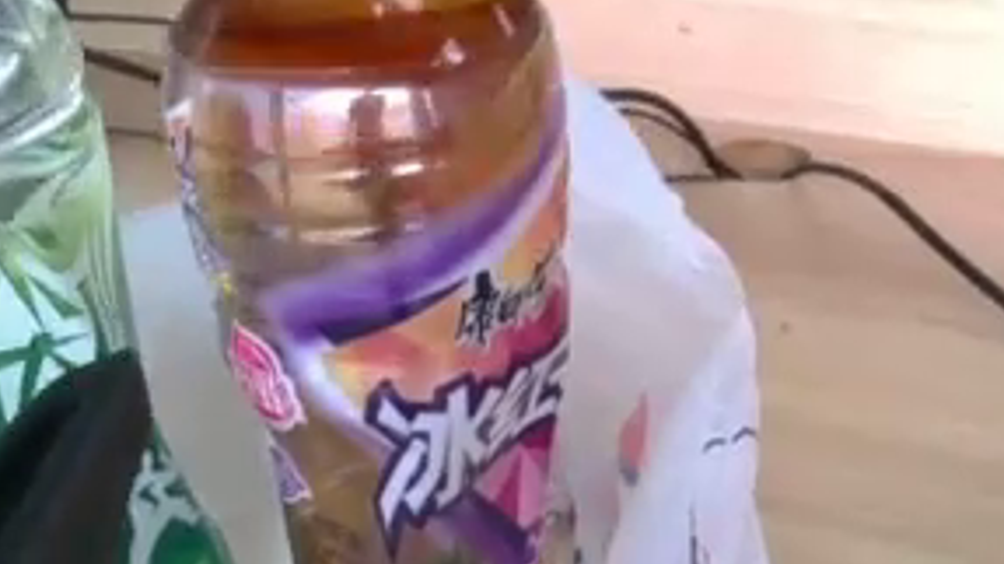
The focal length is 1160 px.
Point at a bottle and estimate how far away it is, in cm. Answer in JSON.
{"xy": [365, 85], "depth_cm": 14.6}
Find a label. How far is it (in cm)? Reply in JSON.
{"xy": [404, 345], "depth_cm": 16.7}
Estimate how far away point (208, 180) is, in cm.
15.8
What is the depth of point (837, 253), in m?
0.453
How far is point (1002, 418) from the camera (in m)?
0.369
